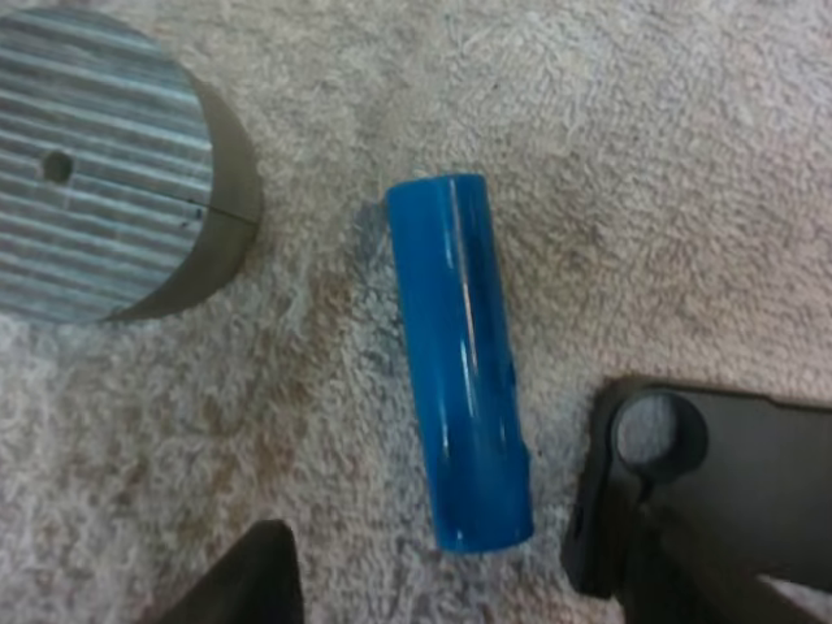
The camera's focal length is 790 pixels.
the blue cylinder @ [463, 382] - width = 1.8 centimeters
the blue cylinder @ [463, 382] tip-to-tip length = 6.4 centimeters
